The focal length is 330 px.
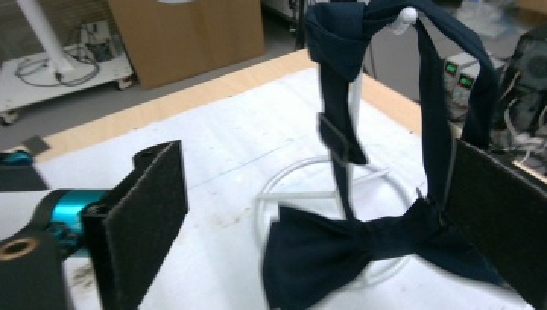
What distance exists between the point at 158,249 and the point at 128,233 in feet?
0.053

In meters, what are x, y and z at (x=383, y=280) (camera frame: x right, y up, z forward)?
(0.080, -0.091, 0.239)

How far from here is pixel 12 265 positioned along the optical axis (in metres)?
0.055

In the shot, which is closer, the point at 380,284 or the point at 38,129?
the point at 380,284

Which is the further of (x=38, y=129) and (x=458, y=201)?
(x=38, y=129)

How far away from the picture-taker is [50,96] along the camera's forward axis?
1680 millimetres

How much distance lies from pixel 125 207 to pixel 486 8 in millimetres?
2918

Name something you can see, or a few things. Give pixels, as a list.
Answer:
- dark blue bow tie (354, 249)

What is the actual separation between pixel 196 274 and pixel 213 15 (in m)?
1.757

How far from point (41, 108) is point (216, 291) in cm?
200.3

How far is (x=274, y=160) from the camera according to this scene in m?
0.346

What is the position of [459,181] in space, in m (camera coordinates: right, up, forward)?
(0.051, -0.007, 0.089)

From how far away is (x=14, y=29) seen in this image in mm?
2008

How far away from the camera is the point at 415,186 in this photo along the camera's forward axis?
30.0cm

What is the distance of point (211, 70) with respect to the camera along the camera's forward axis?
1963mm

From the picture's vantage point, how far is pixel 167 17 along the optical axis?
166.9 centimetres

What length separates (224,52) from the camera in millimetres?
1930

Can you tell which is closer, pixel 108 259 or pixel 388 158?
pixel 108 259
